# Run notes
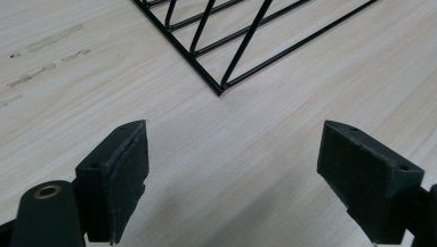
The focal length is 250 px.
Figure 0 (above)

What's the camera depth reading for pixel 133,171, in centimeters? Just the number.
8.0

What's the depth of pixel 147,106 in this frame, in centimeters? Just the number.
14.8

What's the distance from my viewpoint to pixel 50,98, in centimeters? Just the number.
14.6

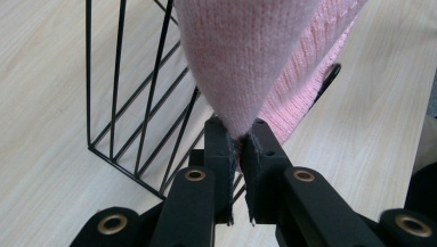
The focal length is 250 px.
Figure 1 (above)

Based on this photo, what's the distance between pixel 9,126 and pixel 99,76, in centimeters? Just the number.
11.3

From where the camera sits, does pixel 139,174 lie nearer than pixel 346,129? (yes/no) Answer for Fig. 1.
yes

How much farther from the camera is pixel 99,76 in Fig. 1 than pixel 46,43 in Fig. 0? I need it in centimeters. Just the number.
14.1

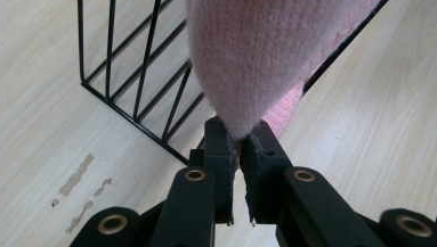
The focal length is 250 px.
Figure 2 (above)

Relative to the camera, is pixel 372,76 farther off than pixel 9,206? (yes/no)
yes

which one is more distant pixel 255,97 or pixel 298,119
pixel 298,119

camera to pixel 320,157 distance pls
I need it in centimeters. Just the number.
23.7

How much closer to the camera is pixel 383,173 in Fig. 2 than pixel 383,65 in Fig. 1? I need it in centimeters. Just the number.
11.5

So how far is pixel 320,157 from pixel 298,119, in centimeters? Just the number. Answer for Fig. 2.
4.2

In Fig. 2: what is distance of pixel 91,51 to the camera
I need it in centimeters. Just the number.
24.4

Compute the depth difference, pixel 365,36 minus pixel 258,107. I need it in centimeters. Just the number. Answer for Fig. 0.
3.6

